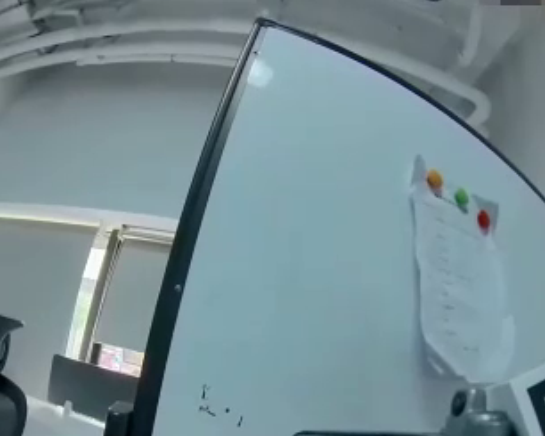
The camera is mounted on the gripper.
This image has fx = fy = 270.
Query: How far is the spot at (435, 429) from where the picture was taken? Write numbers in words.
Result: twenty-three centimetres
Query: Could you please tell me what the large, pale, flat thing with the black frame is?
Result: A whiteboard.
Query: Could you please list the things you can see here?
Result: I can see a whiteboard, some paper, three magnets, a window with blinds, ceiling pipes and a dark monitor.
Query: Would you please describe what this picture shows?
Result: A tilted, wide-angle view looks up at a whiteboard in a room with exposed pipes on the ceiling and a window in the background.
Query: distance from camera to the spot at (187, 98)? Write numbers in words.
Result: one hundred sixty-eight centimetres
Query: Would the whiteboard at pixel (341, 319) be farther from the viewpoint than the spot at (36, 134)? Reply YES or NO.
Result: NO
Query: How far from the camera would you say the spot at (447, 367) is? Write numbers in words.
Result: twenty-three centimetres
